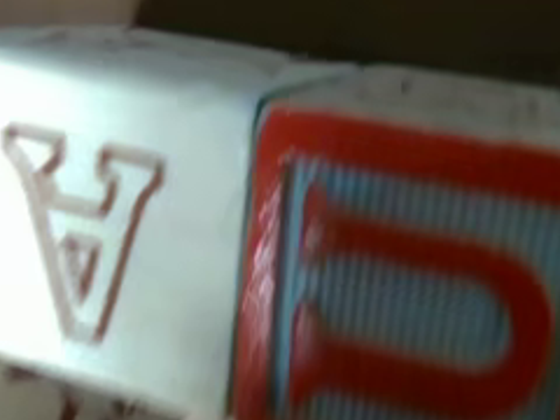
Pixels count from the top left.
what depth is the point at (x=388, y=87) at
I need it in cm.
Answer:
About 6.8 cm from the camera.
how far apart the point at (x=367, y=5) and the point at (x=304, y=78)
I need it in cm.
Answer:
It comes to 1.8 cm.
How far into the scene is the point at (x=269, y=45), counting from the camera, in cm?
Answer:
That's 8.6 cm.
Camera-to-point at (x=278, y=166) range, in cm?
Answer:
5.6 cm.
Calculate the distance from the point at (x=278, y=166) to the point at (x=269, y=45). I need it in cm.
Answer:
About 3.3 cm apart.
What is the distance between the point at (x=192, y=127) and the point at (x=388, y=87), measured point to point, in cm?
Answer:
Looks like 1.9 cm.
